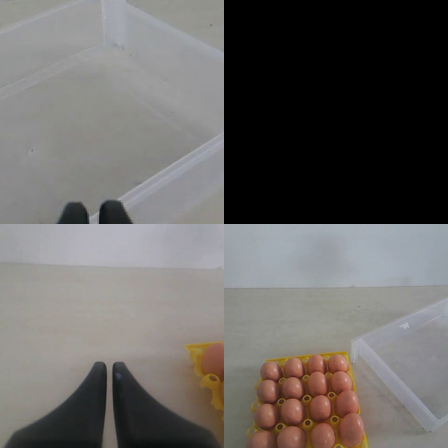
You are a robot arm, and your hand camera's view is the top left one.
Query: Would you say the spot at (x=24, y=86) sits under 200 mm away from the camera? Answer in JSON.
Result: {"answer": false}
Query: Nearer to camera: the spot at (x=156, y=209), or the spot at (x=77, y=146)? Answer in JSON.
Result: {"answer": "spot at (x=156, y=209)"}
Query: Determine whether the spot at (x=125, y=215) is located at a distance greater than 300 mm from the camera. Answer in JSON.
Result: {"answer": false}
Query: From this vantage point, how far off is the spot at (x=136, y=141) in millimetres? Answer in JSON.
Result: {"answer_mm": 388}
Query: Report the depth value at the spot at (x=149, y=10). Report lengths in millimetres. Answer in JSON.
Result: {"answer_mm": 586}
